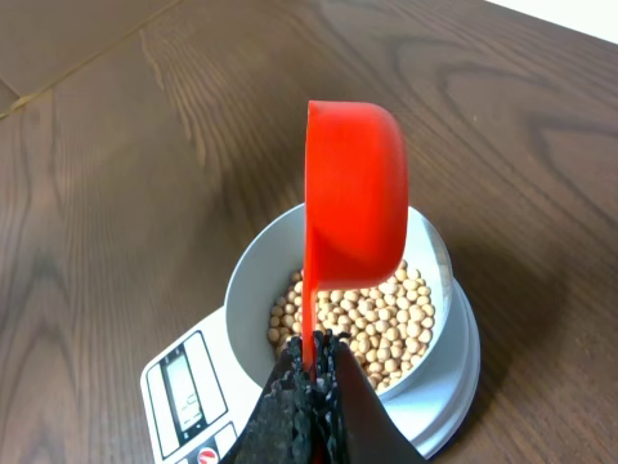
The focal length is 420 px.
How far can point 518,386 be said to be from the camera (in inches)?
9.22

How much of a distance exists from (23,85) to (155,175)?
511mm

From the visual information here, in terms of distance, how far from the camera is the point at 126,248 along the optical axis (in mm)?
428

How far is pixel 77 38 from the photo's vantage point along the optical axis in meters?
0.77

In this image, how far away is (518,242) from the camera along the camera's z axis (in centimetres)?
28.1

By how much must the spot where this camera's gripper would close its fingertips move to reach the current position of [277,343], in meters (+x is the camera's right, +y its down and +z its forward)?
(-0.017, 0.031, 0.151)

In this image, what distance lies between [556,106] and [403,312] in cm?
23.2

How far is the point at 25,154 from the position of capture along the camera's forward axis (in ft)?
2.17

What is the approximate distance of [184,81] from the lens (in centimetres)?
59.7

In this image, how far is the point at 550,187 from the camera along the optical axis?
0.971 ft

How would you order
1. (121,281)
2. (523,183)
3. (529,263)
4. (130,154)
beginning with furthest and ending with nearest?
(130,154), (121,281), (523,183), (529,263)

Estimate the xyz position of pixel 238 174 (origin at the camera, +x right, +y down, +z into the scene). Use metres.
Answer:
(-0.072, -0.059, 0.430)

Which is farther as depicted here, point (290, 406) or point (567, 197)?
point (567, 197)

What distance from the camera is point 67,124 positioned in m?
0.66

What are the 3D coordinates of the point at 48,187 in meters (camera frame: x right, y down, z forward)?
(-0.358, -0.061, 0.566)

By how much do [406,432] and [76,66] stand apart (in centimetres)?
87.6

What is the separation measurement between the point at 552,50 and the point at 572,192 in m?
0.16

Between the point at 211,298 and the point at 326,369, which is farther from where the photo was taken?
the point at 211,298

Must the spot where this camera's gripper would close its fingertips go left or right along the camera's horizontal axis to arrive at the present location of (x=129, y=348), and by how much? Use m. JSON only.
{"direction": "left", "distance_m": 0.150}

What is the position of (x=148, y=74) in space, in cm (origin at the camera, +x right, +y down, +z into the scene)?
(-25.6, -25.2, 66.0)

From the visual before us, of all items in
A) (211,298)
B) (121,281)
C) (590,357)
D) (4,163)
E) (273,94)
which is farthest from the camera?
(4,163)

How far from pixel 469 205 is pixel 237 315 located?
0.620 feet

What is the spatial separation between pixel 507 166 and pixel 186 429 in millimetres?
296

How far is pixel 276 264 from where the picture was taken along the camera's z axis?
25.8 centimetres

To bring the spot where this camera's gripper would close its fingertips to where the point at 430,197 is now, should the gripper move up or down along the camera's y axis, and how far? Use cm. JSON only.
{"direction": "up", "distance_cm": 6.1}

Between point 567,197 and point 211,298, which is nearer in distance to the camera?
point 567,197

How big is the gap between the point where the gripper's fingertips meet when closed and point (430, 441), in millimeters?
152
